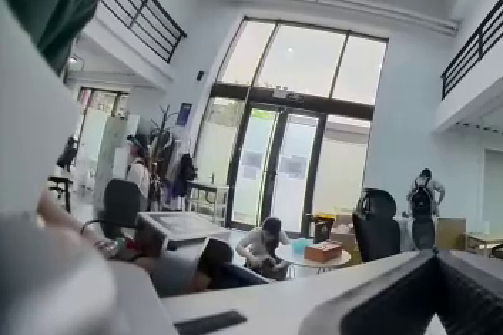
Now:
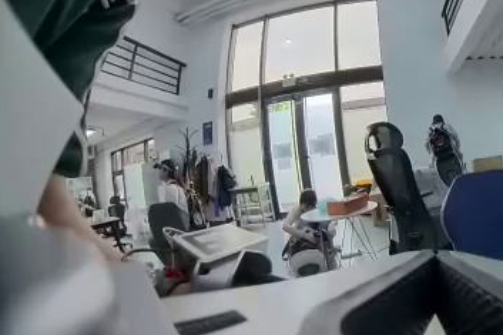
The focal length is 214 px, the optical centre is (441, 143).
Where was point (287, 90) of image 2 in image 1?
[275, 100]
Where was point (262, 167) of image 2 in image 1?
[227, 169]
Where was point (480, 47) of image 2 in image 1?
[469, 117]
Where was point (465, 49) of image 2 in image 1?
[456, 116]
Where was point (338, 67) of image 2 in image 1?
[332, 95]
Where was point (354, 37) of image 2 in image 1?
[355, 71]
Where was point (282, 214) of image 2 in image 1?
[234, 223]
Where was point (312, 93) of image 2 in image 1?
[300, 112]
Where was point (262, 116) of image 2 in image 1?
[243, 117]
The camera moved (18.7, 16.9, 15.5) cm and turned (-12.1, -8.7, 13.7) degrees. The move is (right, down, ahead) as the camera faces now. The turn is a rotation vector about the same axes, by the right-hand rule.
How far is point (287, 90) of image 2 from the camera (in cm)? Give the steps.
Match in image 1: (275, 100)
Lens distortion: too large to triangulate
Depth ≈ 358.4 cm
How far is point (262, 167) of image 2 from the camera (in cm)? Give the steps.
Match in image 1: (227, 169)
Lens distortion: too large to triangulate
Depth ≈ 341.8 cm
